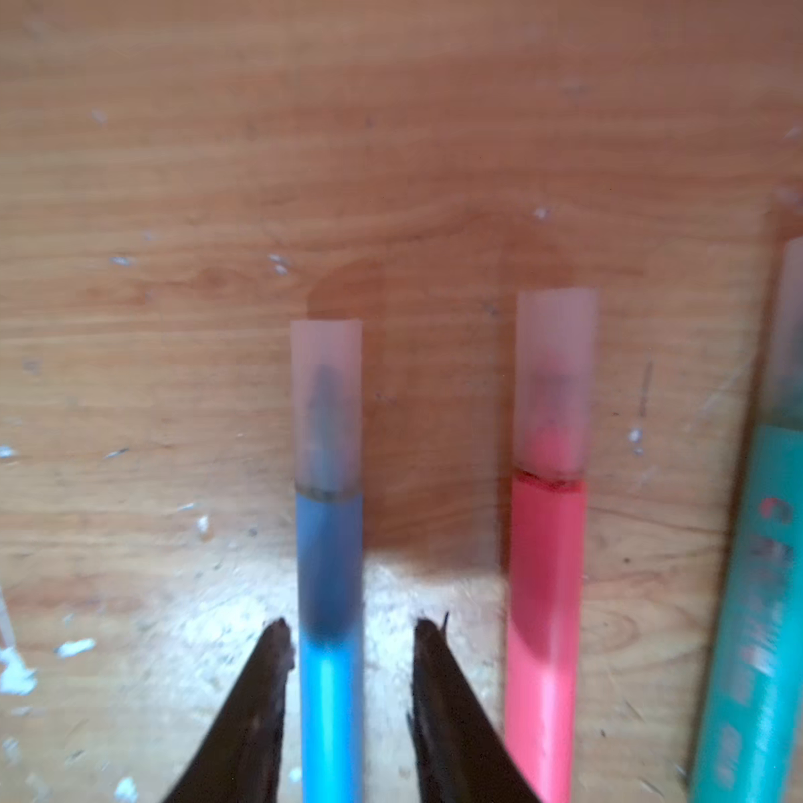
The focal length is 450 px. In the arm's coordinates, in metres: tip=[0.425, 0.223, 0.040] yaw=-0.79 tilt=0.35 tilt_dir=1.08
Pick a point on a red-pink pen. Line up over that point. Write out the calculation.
Red-pink pen: at (563, 494)
Where the gripper would land: (348, 620)
Offset right in the picture: about 0.044 m
Offset up in the picture: about 0.029 m
Picture right, in the arm's axes = (cos(yaw), sin(yaw)) = (cos(-0.79), sin(-0.79)) = (0.704, -0.710)
Picture up, in the arm's axes = (-sin(yaw), cos(yaw)) = (0.710, 0.704)
Move = offset right * picture right + offset up * picture up = 0.044 * (0.704, -0.710) + 0.029 * (0.710, 0.704) = (0.052, -0.011) m
New position = tip + move = (0.425, 0.223) + (0.052, -0.011) = (0.477, 0.212) m
Length of the move = sqrt(0.052^2 + (-0.011)^2) = 0.053 m
Lined up to begin with (within 0.02 m)? 0.053 >= 0.02, so no
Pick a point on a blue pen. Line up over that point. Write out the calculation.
Blue pen: at (340, 422)
Where the gripper would land: (348, 620)
Offset right in the picture: about -0.002 m
Offset up in the picture: about 0.042 m
Picture right, in the arm's axes = (cos(yaw), sin(yaw)) = (cos(-0.79), sin(-0.79)) = (0.704, -0.710)
Picture up, in the arm's axes = (-sin(yaw), cos(yaw)) = (0.710, 0.704)
Move = offset right * picture right + offset up * picture up = -0.002 * (0.704, -0.710) + 0.042 * (0.710, 0.704) = (0.028, 0.031) m
New position = tip + move = (0.425, 0.223) + (0.028, 0.031) = (0.453, 0.254) m
Length of the move = sqrt(0.028^2 + 0.031^2) = 0.042 m
Lined up to begin with (within 0.02 m)? 0.042 >= 0.02, so no
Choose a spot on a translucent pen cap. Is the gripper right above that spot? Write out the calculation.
Translucent pen cap: at (559, 453)
Where the gripper would land: (348, 620)
Offset right in the picture: about 0.044 m
Offset up in the picture: about 0.037 m
Picture right, in the arm's axes = (cos(yaw), sin(yaw)) = (cos(-0.79), sin(-0.79)) = (0.704, -0.710)
Picture up, in the arm's axes = (-sin(yaw), cos(yaw)) = (0.710, 0.704)
Move = offset right * picture right + offset up * picture up = 0.044 * (0.704, -0.710) + 0.037 * (0.710, 0.704) = (0.057, -0.005) m
New position = tip + move = (0.425, 0.223) + (0.057, -0.005) = (0.482, 0.218) m
Length of the move = sqrt(0.057^2 + (-0.005)^2) = 0.057 m
Lined up (within 0.02 m)? 0.057 >= 0.02, so no
